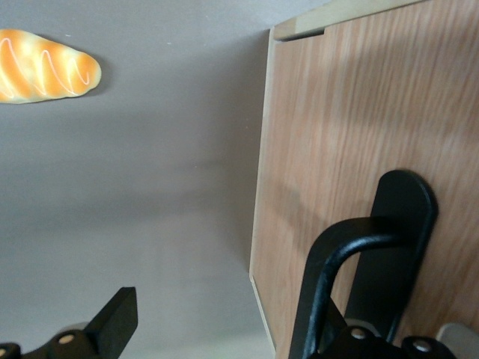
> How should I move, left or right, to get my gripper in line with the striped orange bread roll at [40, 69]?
left
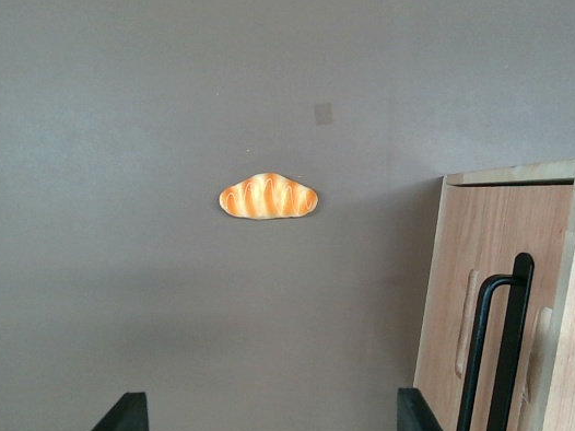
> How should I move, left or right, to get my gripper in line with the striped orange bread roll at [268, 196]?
left
